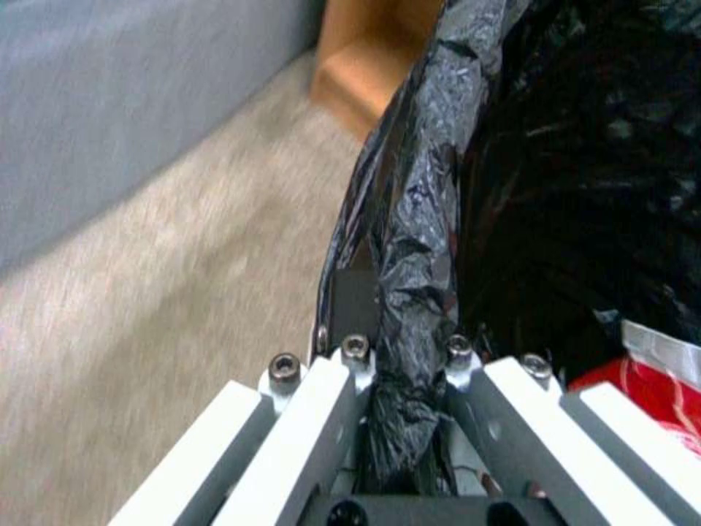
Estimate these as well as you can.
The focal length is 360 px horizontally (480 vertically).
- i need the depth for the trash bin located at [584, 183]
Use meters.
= 0.203
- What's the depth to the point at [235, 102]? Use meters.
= 0.572
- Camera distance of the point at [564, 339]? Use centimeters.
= 22.6
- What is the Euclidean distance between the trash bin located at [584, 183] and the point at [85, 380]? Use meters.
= 0.438
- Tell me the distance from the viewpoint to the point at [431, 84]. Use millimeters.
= 116
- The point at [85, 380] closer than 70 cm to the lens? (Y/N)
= Y
